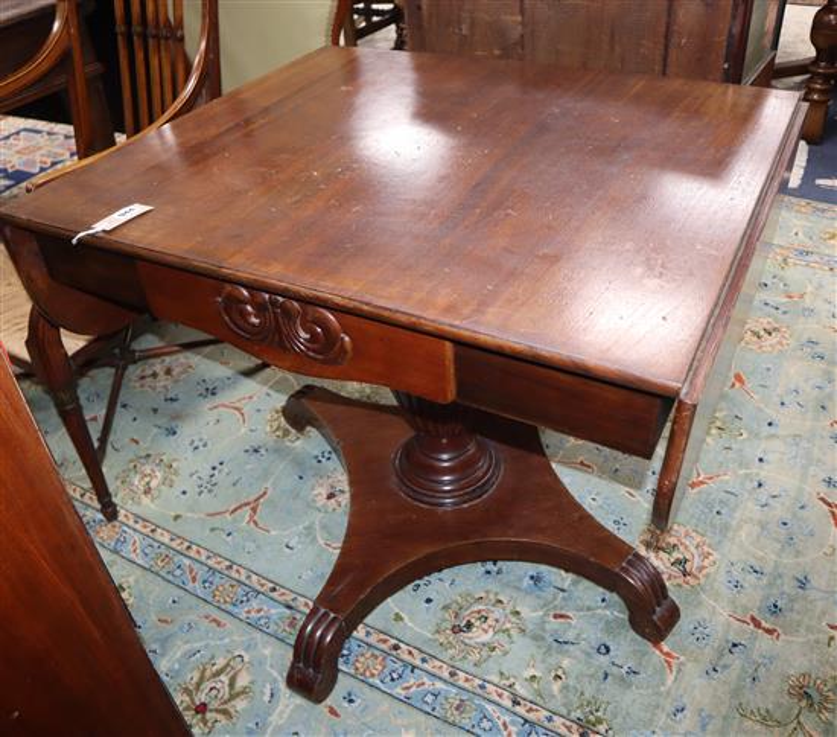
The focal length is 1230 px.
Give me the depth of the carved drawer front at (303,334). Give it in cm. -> 137.9
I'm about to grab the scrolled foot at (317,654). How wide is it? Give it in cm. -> 6.0
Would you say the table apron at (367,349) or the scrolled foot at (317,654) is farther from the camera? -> scrolled foot
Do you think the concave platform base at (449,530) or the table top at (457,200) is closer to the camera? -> table top
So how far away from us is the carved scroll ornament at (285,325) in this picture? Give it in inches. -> 54.5
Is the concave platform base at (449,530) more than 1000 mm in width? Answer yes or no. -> No.
